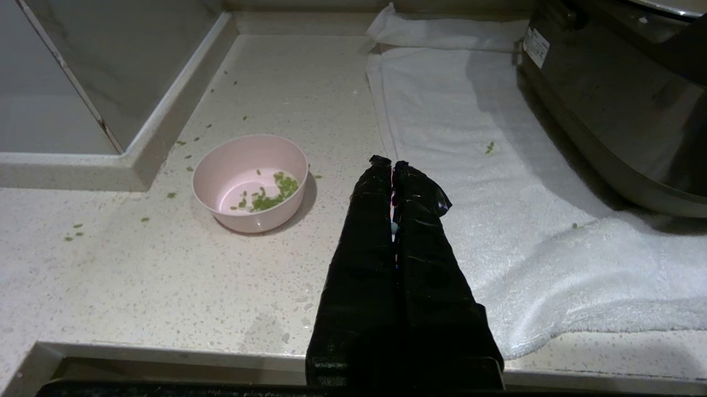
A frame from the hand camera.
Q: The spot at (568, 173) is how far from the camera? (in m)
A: That's 0.419 metres.
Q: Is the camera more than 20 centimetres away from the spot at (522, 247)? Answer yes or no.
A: yes
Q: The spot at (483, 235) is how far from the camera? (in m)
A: The spot at (483, 235) sits about 0.368 metres away.
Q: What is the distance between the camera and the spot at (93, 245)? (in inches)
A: The camera is 14.5 inches from the spot at (93, 245).
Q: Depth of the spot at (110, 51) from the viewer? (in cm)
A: Close to 37.2 centimetres.
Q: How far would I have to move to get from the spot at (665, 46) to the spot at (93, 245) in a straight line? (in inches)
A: 21.6 inches
